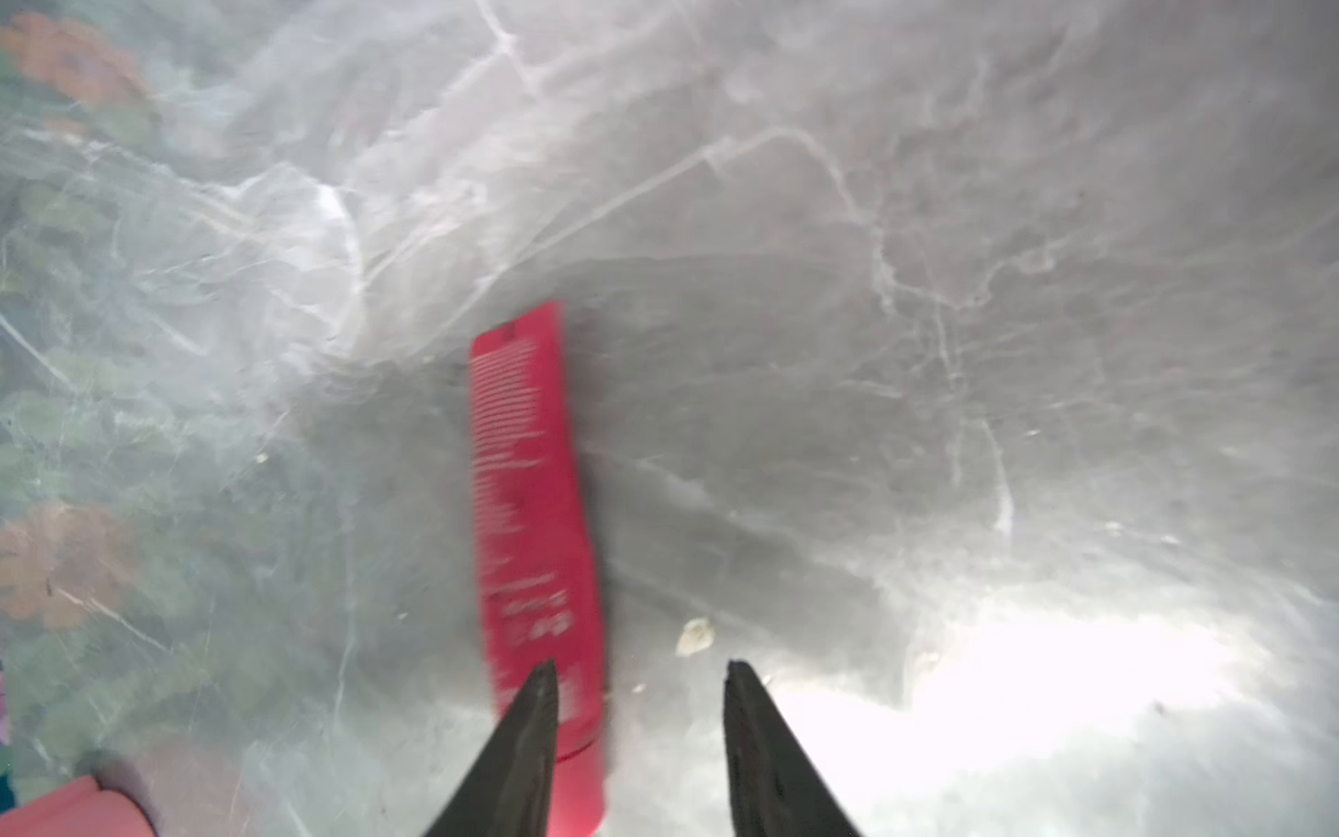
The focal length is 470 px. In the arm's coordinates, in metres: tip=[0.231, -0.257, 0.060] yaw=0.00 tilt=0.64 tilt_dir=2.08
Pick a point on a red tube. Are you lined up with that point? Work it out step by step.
Red tube: at (532, 506)
Going straight down, the gripper lands at: (708, 609)
Gap right in the image ~ -0.049 m
Gap up in the image ~ 0.029 m
Image right, in the arm's axes = (cos(yaw), sin(yaw)) = (cos(0.00), sin(0.00)) = (1.000, 0.000)
Image up, in the arm's axes = (-sin(yaw), cos(yaw)) = (0.000, 1.000)
Move = gap right * image right + gap up * image up = -0.049 * (1.000, 0.000) + 0.029 * (0.000, 1.000) = (-0.049, 0.029) m
Goal = tip + move = (0.231, -0.257) + (-0.049, 0.029) = (0.182, -0.228) m
Length of the move = sqrt((-0.049)**2 + 0.029**2) = 0.057 m
Lined up (within 0.02 m)? 0.057 >= 0.02, so no
